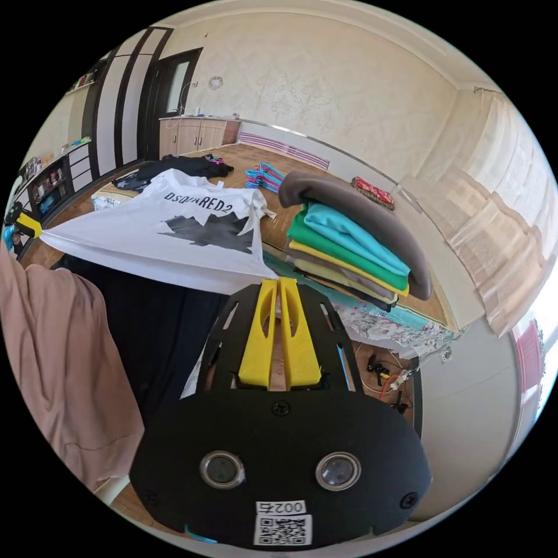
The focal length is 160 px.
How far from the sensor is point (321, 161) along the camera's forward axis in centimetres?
186.5

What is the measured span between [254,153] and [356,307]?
1947 millimetres

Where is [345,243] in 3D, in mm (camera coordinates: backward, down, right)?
(-364, -91, 153)

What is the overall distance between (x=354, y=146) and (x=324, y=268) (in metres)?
2.32

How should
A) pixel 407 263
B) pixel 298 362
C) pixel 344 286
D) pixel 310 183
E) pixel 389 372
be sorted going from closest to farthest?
pixel 298 362
pixel 310 183
pixel 407 263
pixel 344 286
pixel 389 372

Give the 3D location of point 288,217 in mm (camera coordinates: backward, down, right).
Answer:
(-719, -300, 31)

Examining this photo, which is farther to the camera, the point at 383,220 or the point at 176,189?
the point at 176,189

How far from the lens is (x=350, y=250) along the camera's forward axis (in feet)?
1.24

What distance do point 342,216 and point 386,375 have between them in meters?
1.22

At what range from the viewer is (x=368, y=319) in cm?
70.0

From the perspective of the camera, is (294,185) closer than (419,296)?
Yes

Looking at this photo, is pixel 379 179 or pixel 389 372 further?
pixel 379 179

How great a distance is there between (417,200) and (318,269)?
2.05 meters

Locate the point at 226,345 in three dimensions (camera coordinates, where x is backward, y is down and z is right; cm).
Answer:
(-7.0, 3.0, -2.5)

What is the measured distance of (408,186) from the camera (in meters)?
1.58

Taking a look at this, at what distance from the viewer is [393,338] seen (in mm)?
813

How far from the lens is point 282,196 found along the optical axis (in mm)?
317

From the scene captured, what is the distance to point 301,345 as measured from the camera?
0.07 metres

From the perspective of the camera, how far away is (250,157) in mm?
1353

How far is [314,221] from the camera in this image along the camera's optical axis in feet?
1.15

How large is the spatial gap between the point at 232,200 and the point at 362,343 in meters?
1.25

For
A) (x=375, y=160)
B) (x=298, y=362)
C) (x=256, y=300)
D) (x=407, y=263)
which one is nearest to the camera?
(x=298, y=362)

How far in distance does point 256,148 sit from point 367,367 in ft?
8.93
